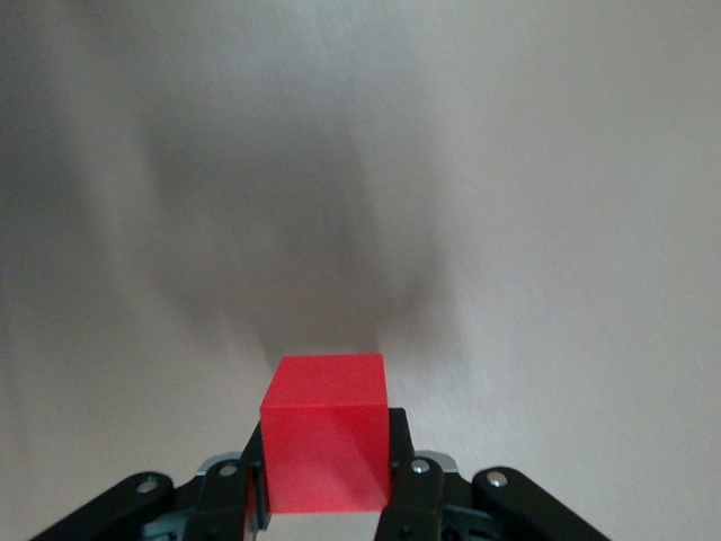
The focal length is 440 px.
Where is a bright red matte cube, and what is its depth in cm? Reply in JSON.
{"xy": [323, 410], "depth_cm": 11.7}
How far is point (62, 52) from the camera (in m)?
0.20
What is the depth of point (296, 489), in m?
0.12
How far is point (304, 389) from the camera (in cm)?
12.8
